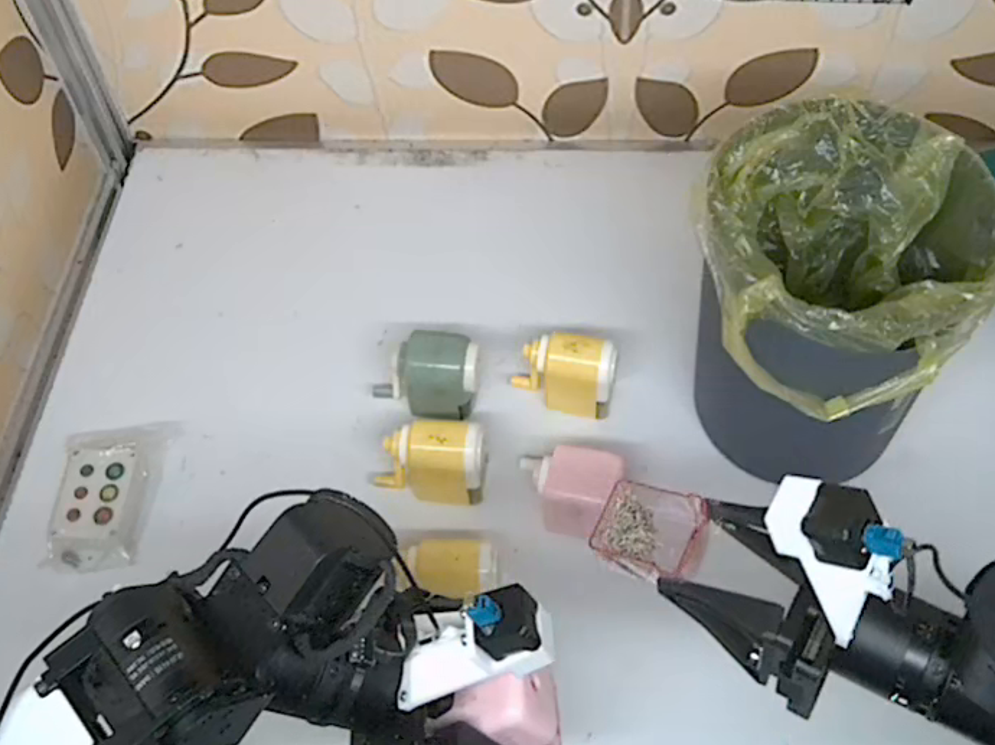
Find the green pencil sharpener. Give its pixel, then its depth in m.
(437, 371), 0.963 m
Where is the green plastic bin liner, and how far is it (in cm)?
(886, 224), 82.4 cm
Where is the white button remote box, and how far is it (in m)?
(100, 483), 0.929 m
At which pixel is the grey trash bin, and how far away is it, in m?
(760, 437), 0.987 m
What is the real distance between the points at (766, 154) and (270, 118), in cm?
63.1
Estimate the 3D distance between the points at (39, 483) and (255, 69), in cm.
48.6
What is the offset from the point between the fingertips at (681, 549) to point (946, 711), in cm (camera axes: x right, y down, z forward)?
12.6, 5.9, -8.6
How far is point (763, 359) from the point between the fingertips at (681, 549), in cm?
20.7
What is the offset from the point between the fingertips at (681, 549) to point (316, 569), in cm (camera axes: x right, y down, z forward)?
-19.6, -1.6, -9.2
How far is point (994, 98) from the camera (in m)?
1.208
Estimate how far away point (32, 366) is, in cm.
110.4
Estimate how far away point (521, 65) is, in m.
1.180
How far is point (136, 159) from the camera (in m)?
1.238
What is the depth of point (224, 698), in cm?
50.7
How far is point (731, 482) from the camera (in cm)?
96.5
